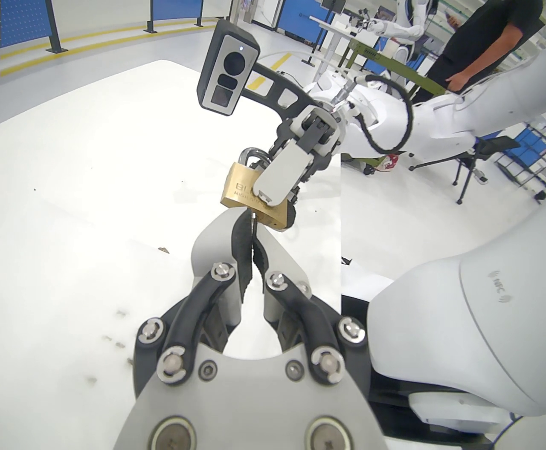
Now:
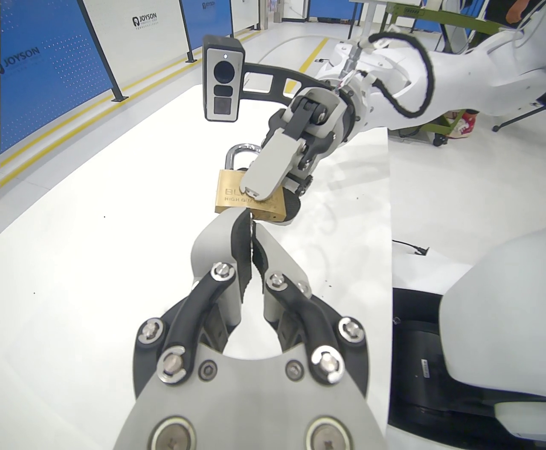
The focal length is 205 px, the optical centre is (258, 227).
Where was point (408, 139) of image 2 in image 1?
[345, 164]
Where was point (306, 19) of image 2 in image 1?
[274, 29]
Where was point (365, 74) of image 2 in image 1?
[352, 106]
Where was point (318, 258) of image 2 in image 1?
hidden
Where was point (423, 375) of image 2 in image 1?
hidden
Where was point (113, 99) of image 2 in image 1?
[49, 48]
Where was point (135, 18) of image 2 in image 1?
out of view
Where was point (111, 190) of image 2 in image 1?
[44, 157]
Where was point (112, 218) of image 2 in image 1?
[44, 192]
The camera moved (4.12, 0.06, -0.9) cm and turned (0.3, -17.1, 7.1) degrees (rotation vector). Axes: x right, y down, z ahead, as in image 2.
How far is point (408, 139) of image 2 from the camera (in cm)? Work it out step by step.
Same point in image 1: (345, 164)
Lens distortion: too large to triangulate
Estimated depth ≈ 168.6 cm
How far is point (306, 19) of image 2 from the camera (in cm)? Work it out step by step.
Same point in image 1: (274, 29)
Lens distortion: too large to triangulate
Estimated depth ≈ 422.1 cm
